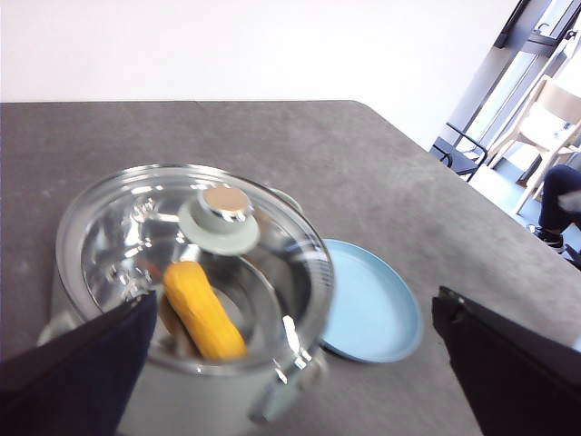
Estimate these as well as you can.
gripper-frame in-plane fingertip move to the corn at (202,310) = left: 86 millimetres, down: 140 millimetres
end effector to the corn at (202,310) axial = 210 millimetres
